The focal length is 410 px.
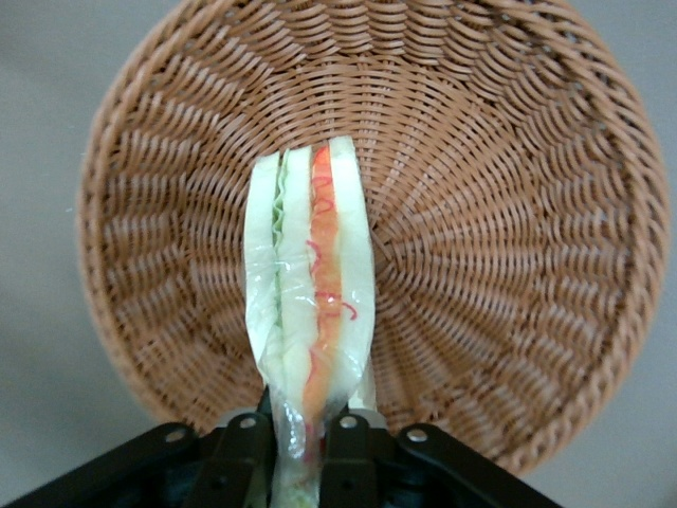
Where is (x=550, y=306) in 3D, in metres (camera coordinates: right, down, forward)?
(0.120, 0.027, 0.233)

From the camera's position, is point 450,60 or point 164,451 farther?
point 450,60

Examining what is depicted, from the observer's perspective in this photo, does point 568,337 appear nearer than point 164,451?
No

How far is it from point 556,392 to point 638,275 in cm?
7.4

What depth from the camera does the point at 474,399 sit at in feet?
0.817

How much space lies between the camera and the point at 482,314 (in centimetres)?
24.3

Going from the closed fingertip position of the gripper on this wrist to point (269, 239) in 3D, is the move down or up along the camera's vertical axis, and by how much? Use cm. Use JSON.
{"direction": "up", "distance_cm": 6.0}

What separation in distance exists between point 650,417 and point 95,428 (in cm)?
39.0

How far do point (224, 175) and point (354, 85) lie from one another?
3.57 inches

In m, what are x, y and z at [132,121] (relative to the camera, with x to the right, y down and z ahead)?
(-0.104, -0.069, 0.203)

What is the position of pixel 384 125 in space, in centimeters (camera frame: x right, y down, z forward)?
(2.4, -7.5, 22.8)

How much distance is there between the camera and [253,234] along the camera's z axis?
15.8 cm

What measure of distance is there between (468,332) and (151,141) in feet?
0.686

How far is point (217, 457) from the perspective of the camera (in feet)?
0.322

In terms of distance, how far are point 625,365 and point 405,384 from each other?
11.9cm

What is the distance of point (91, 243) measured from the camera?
0.710 feet

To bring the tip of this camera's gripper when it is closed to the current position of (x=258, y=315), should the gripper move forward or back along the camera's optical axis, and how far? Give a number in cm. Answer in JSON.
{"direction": "back", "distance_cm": 1.8}

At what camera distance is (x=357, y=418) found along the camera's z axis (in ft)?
0.388

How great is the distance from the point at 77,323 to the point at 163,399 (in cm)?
10.4

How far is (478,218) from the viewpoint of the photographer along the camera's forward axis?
0.231m

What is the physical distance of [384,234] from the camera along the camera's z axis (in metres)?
0.240

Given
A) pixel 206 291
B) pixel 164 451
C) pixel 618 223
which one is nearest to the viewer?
pixel 164 451

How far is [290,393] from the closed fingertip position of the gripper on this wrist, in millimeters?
34

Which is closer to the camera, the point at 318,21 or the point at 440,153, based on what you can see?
the point at 318,21

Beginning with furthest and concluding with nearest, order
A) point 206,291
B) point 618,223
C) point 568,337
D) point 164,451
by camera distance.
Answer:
point 206,291
point 568,337
point 618,223
point 164,451

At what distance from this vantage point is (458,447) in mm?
105

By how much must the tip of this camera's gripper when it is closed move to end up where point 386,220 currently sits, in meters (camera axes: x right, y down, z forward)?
(0.038, -0.075, 0.075)
